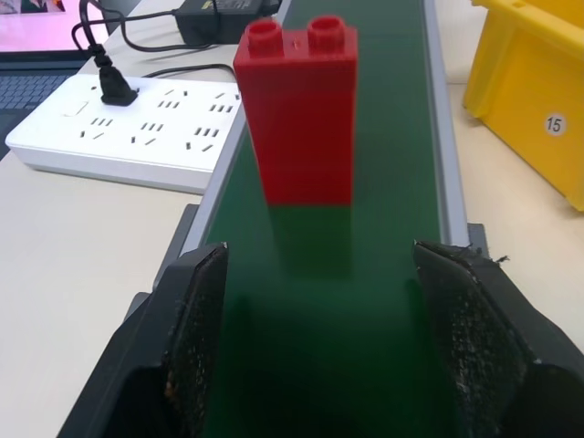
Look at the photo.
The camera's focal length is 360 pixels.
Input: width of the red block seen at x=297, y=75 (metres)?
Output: About 0.032 m
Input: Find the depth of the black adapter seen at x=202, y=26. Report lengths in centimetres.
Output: About 36.1 cm
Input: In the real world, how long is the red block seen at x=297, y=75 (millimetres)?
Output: About 58 mm
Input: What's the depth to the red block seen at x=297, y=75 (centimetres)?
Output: About 9.7 cm
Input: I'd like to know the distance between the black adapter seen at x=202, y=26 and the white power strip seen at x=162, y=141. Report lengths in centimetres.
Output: About 18.9 cm
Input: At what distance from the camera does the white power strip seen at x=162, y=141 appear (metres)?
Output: About 0.239 m
